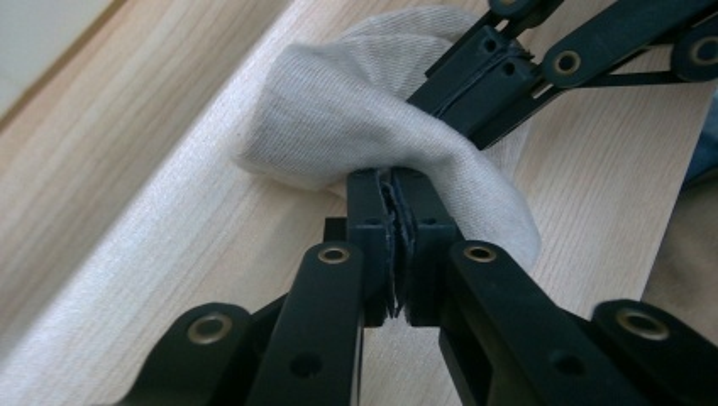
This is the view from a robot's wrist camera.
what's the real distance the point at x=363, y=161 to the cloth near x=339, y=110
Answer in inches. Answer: 0.5
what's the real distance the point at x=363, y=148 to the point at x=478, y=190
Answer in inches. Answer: 1.1
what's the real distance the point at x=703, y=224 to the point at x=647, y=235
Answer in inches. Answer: 2.6
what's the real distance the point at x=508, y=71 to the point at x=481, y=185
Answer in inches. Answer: 1.1
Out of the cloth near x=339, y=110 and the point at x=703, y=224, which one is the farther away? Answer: point at x=703, y=224
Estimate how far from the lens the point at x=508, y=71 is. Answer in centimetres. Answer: 8.7
